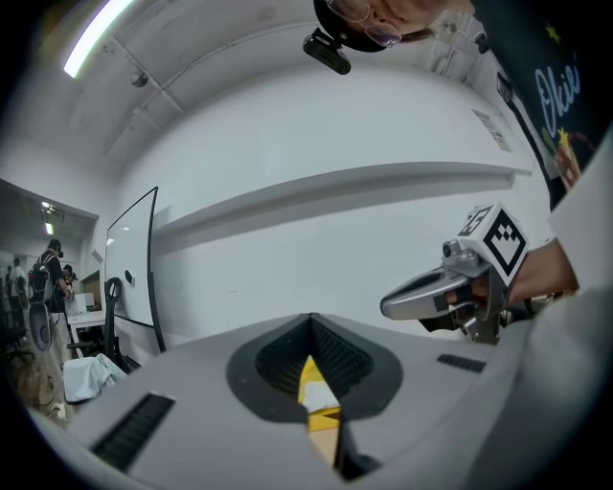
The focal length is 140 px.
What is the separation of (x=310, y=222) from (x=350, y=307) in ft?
1.608

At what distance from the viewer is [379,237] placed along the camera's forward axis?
27.75 inches

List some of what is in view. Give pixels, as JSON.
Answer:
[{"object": "yellow tray", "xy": [316, 397]}]

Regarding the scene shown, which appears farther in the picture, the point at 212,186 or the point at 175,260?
the point at 175,260

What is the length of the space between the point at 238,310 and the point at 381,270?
829mm

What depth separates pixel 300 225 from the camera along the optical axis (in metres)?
0.775

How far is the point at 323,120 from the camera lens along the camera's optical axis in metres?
0.697

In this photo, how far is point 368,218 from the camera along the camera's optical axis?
28.64 inches

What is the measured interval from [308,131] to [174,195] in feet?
3.224

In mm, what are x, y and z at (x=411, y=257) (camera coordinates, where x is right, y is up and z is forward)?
(555, -68, 663)

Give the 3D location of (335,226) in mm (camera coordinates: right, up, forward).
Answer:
(155, 99, 747)

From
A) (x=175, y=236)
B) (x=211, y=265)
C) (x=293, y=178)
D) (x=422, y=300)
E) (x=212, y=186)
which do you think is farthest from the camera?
(x=175, y=236)

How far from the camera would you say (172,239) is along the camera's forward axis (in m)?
0.904

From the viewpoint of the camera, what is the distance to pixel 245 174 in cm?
69.7

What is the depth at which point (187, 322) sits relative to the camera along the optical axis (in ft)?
2.596

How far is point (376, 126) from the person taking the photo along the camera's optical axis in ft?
2.124

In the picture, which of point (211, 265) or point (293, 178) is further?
point (211, 265)

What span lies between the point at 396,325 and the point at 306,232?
2.278 ft
